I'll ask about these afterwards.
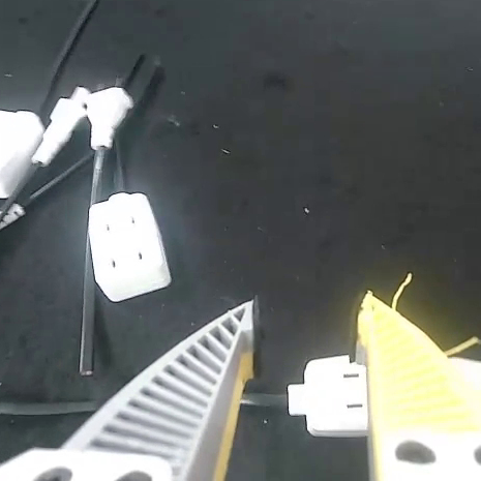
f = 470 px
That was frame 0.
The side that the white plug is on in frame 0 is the left.
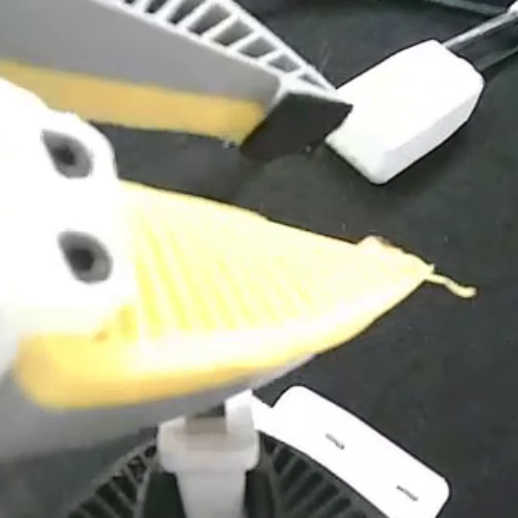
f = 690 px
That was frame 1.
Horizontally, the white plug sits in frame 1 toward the right.
